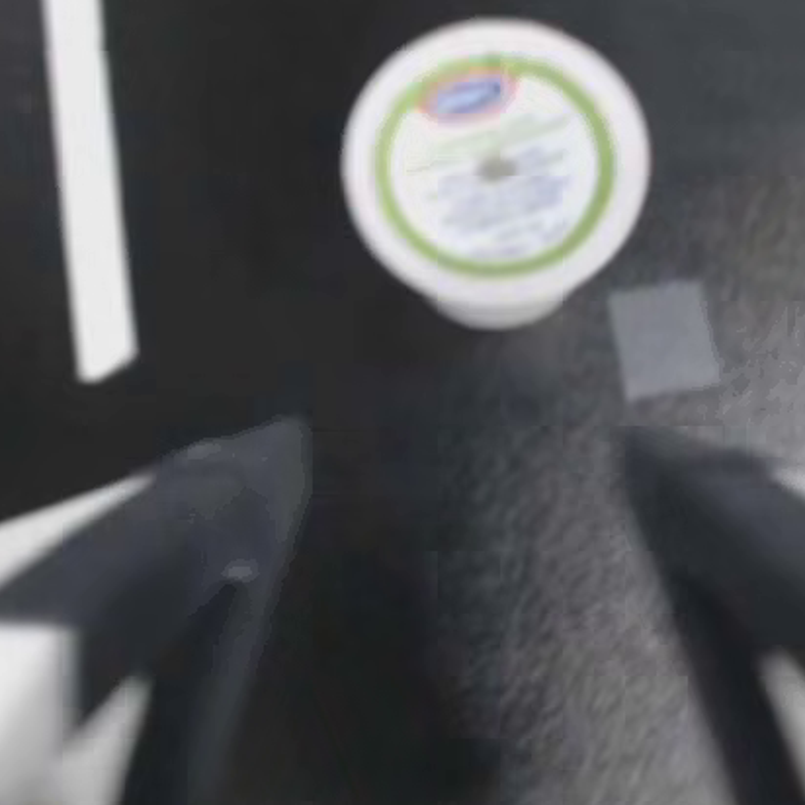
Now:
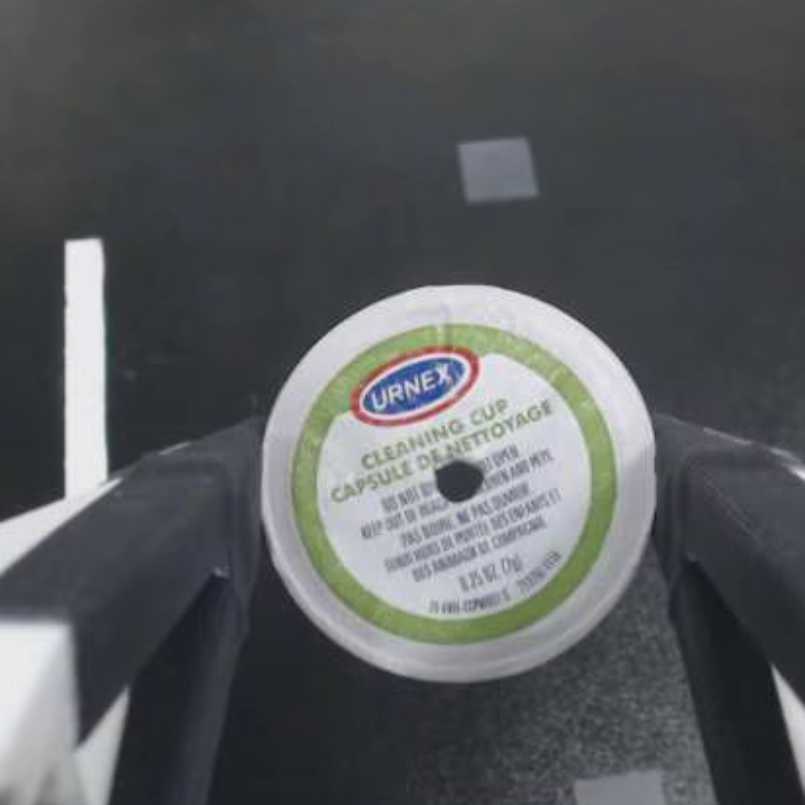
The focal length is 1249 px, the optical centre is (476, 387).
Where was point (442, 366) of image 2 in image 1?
moved
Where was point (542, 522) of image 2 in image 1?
moved
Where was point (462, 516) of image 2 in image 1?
moved
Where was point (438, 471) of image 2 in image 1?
moved
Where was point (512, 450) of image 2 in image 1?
moved
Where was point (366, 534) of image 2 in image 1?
moved
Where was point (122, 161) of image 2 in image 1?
out of view
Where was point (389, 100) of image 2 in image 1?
out of view
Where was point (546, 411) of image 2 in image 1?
moved
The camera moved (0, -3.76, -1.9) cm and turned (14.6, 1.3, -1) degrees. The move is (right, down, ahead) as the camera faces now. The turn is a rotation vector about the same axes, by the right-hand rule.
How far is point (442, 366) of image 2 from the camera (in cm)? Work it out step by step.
In image 1: it moved, so can't triangulate
Depth ≈ 12.4 cm
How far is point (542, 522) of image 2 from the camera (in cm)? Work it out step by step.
In image 1: it moved, so can't triangulate
Depth ≈ 12.0 cm
